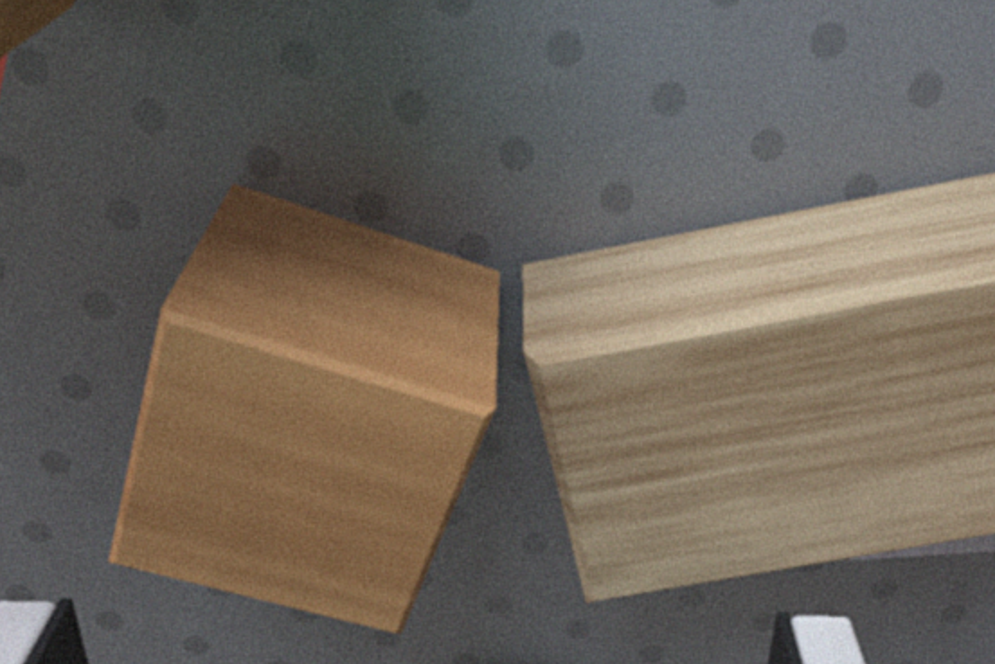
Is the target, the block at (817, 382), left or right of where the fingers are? Hmm, right.
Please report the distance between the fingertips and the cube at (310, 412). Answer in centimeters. 3.6 cm from the fingertips.
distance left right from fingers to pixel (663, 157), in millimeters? Estimate: 26 mm to the right.
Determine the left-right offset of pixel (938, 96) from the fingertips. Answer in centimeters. 5.5 cm to the right, approximately.
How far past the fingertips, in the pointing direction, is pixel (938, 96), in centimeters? 2.7 cm in the pointing direction.
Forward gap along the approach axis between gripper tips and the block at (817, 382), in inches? Still 0.2 in.
